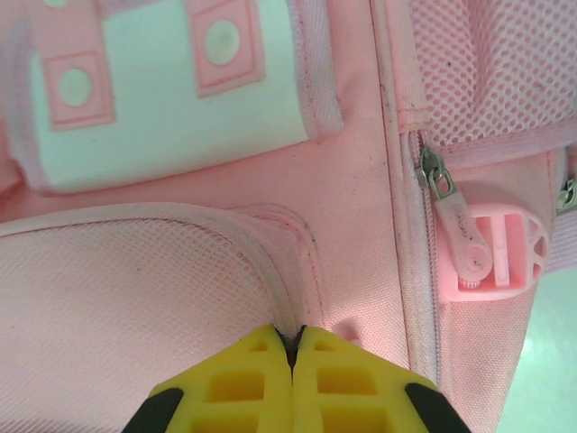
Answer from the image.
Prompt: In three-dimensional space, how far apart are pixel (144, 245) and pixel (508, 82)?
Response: 12.3 centimeters

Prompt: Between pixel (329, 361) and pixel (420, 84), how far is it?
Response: 8.9 centimeters

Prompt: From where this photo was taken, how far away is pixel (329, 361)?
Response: 7.2 centimeters

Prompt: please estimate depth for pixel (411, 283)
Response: 12.1 centimeters

